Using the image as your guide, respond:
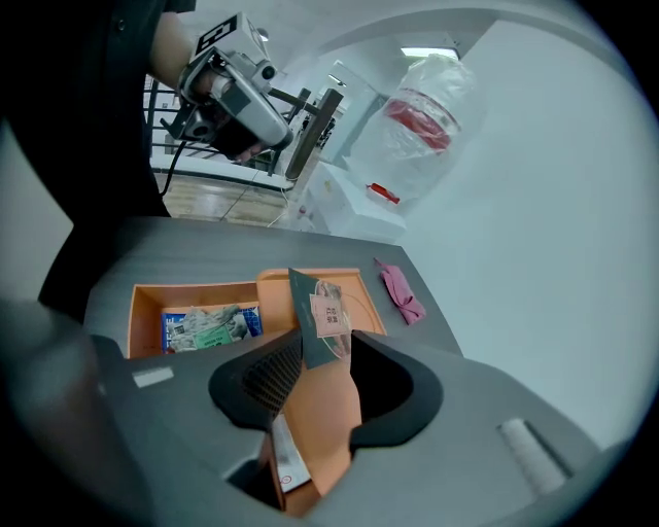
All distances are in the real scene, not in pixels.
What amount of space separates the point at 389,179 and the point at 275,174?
5.966ft

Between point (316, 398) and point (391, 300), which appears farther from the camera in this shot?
point (391, 300)

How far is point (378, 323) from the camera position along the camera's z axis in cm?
18.2

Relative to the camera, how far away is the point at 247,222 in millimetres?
1223

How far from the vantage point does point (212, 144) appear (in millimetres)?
145

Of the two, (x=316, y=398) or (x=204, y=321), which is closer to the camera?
(x=316, y=398)

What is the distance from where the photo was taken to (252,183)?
151.9 cm

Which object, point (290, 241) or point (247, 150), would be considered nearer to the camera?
point (247, 150)

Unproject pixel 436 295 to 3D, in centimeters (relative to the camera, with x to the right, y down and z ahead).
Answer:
(36.9, 13.7, 46.7)

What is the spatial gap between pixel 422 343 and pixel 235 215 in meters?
1.47

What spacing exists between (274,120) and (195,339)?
211 millimetres

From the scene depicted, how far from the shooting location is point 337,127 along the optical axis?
3.30 metres

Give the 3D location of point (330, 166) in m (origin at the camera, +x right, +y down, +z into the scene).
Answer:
(0.002, -0.295, 0.467)

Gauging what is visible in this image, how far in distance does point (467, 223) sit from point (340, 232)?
0.41 m

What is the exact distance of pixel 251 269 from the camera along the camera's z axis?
217 mm

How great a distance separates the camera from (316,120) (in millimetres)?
1262

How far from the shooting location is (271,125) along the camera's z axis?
103 millimetres
